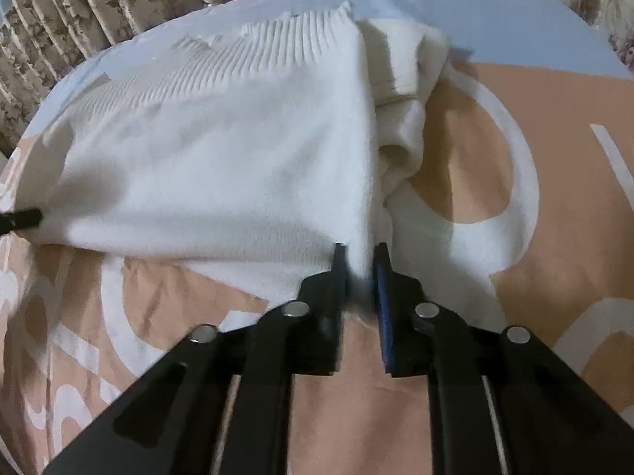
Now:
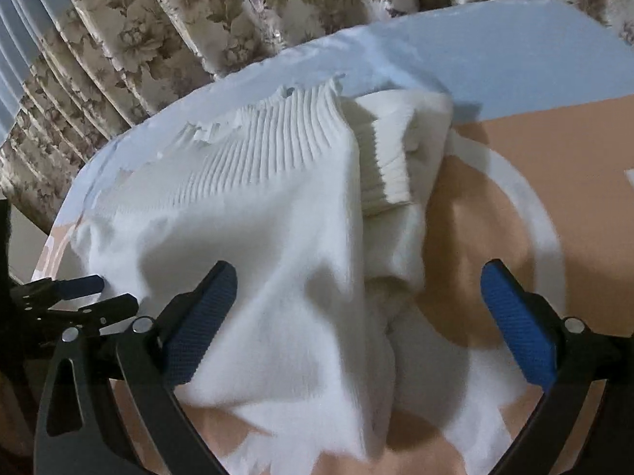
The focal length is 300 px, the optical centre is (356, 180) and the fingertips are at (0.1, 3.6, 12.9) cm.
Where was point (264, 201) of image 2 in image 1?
[271, 86]
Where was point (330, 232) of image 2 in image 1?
[342, 106]
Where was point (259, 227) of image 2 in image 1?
[264, 106]
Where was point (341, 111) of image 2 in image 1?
[356, 25]
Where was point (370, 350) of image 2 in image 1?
[374, 204]
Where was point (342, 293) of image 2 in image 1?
[352, 151]
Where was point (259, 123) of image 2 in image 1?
[269, 31]
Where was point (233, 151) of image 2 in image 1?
[240, 51]
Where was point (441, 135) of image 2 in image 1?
[439, 62]
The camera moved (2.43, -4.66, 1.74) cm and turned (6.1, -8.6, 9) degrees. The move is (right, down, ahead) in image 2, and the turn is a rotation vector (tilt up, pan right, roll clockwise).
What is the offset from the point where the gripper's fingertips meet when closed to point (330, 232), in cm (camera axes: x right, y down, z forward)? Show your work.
Match in image 1: (342, 106)
Lens distortion: small
With the camera's turn undone = (342, 106) rotated by (-6.1, 8.6, -9) degrees = (378, 138)
Shift in y = 138 - 232 = -94 px
Pixels from centre = 138 - 180 = -42 px
Depth = (focal length · move down - pixels from centre · move ahead) / shift = (300 · (-4.66) - (-42) · 1.74) / (-94) = (-1398 - (-73.08)) / (-94) = -1324.92 / (-94) = 14.1 cm
Right of the camera = (x - centre x) · depth / focal length = (330 - 356) · 14.1 / 300 = -1.2 cm
Down from the camera = (y - centre y) · depth / focal length = (232 - 180) · 14.1 / 300 = 2.4 cm
Offset = (right, down, depth) - fingertips = (-1.2, 2.4, 14.1) - (0.1, 3.6, 12.9) = (-1.3, -1.2, 1.2) cm
Between the fingers? maybe
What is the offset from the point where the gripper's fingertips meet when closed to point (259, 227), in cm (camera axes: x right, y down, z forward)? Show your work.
Match in image 1: (264, 106)
Lens distortion: small
With the camera's turn undone = (264, 106) rotated by (-6.1, 8.6, -9) degrees = (305, 152)
Shift in y = 152 - 227 = -75 px
Pixels from centre = 152 - 180 = -28 px
Depth = (focal length · move down - pixels from centre · move ahead) / shift = (300 · (-4.66) - (-28) · 1.74) / (-75) = (-1398 - (-48.72)) / (-75) = -1349.28 / (-75) = 18.0 cm
Right of the camera ≈ -6.1 cm
Down from the camera ≈ 3.0 cm
Offset = (right, down, depth) - fingertips = (-6.1, 3.0, 18.0) - (0.1, 3.6, 12.9) = (-6.2, -0.6, 5.1) cm
Between the fingers? no
